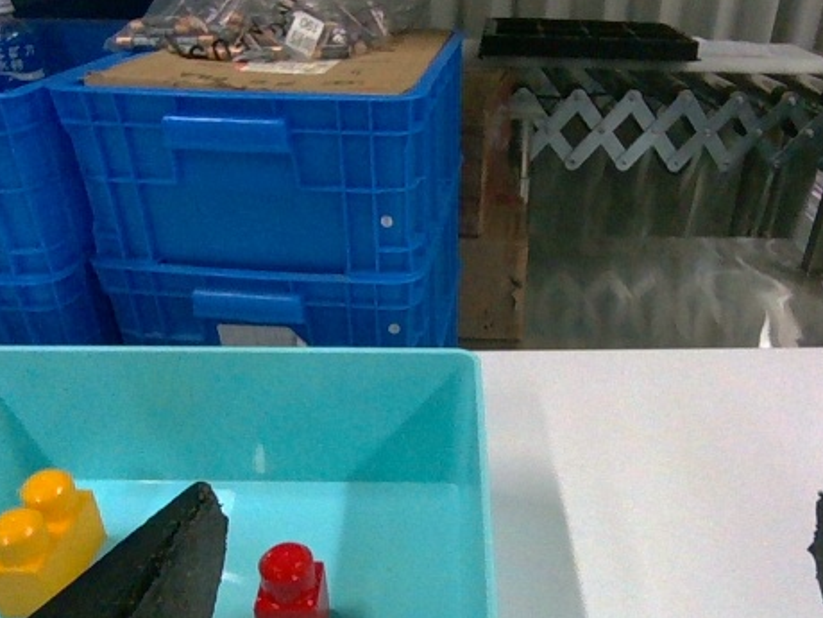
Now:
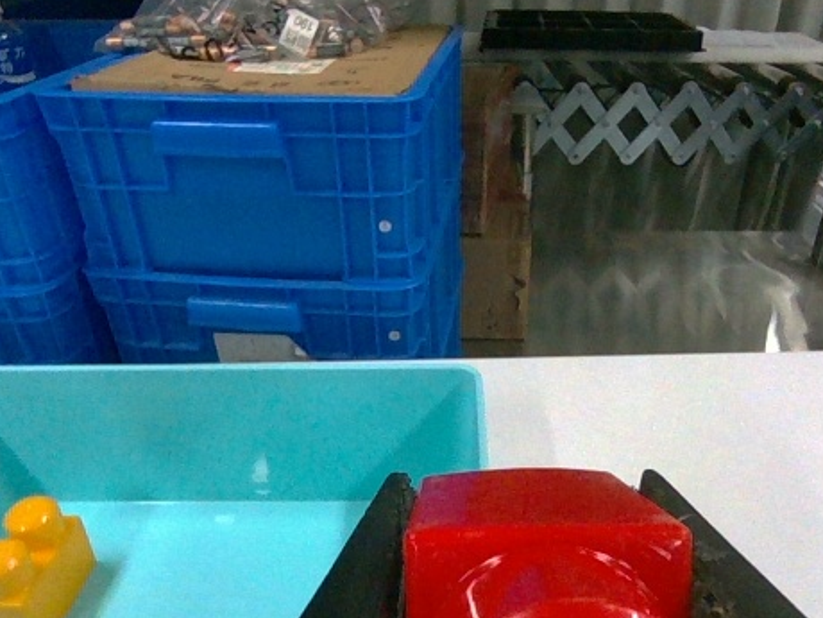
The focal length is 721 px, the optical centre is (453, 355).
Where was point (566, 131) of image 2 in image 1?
[563, 137]
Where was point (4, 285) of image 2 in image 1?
[14, 274]
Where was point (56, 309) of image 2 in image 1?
[64, 298]
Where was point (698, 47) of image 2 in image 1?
[693, 57]
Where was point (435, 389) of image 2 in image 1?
[437, 372]
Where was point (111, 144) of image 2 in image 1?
[122, 137]
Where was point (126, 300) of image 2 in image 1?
[132, 290]
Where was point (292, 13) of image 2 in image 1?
[298, 15]
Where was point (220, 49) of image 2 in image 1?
[228, 49]
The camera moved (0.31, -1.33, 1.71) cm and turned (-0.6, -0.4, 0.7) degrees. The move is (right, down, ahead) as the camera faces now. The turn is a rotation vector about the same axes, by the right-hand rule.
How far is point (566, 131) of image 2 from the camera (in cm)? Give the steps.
Same point in image 1: (563, 137)
Lens distortion: small
Without the rotation = (563, 137) rotated by (0.6, 0.4, -0.7) degrees = (566, 127)
Shift in y = 127 − 131 = -4 px, too small to triangulate
Depth ≈ 147.3 cm
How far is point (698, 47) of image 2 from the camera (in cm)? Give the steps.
Same point in image 1: (693, 57)
Lens distortion: small
Without the rotation = (693, 57) rotated by (0.6, 0.4, -0.7) degrees = (696, 44)
Shift in y = 44 − 47 = -3 px, too small to triangulate
Depth ≈ 151.1 cm
